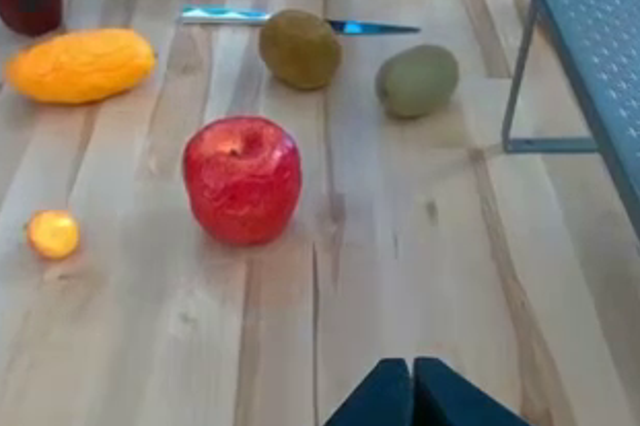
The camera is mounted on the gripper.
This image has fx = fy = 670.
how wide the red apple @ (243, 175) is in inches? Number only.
2.8
